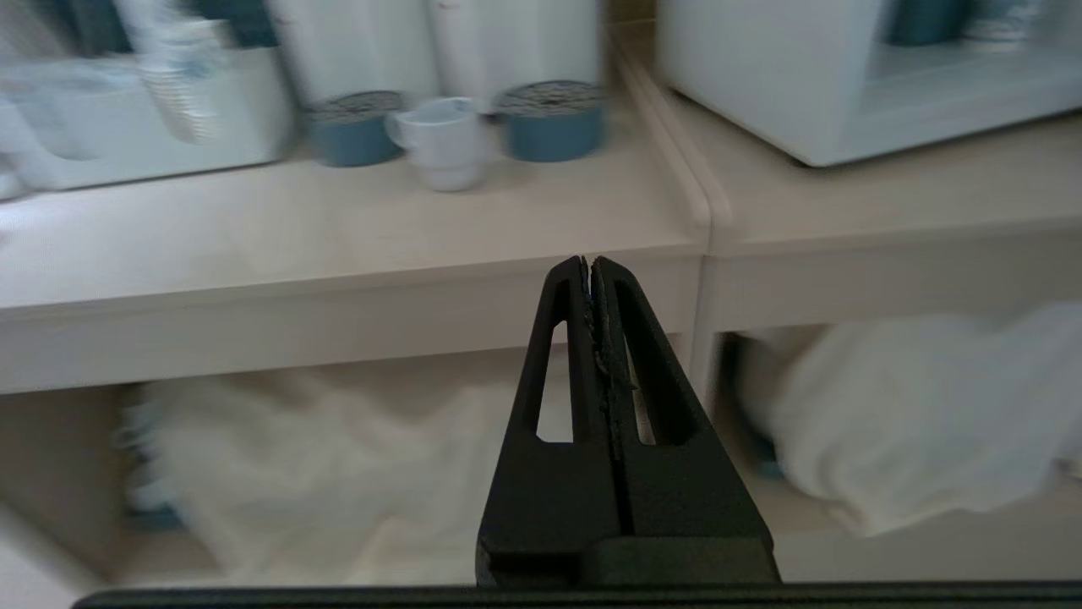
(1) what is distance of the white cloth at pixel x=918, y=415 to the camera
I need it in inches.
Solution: ~27.4 in
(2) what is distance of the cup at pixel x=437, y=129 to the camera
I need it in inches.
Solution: ~19.7 in
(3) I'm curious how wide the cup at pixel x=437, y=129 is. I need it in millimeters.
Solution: ~76 mm
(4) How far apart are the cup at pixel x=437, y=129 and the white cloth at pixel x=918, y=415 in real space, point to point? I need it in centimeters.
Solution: ~68.0 cm
